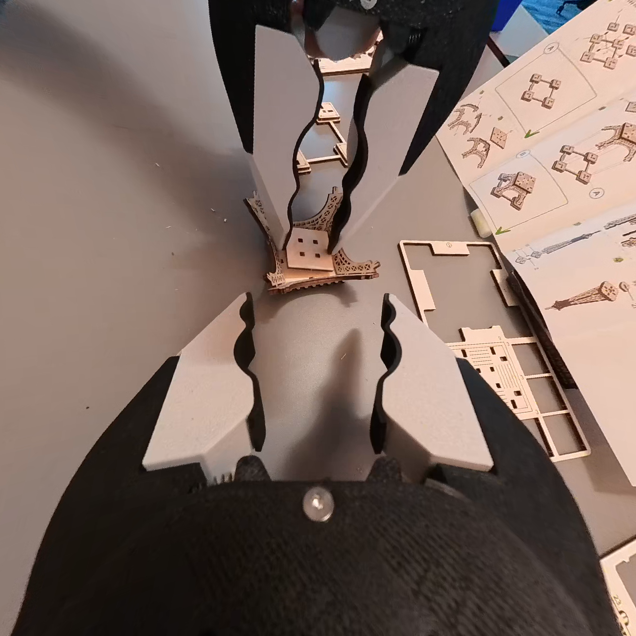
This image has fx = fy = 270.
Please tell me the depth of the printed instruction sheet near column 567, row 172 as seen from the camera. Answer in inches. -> About 8.2 in.
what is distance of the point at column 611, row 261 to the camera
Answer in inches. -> About 6.9 in.
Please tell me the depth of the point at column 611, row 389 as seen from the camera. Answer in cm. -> About 16.2 cm.
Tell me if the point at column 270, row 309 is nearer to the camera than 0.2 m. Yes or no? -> Yes.
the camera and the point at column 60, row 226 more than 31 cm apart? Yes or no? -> No.
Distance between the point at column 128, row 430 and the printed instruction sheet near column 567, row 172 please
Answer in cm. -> About 31.5 cm.
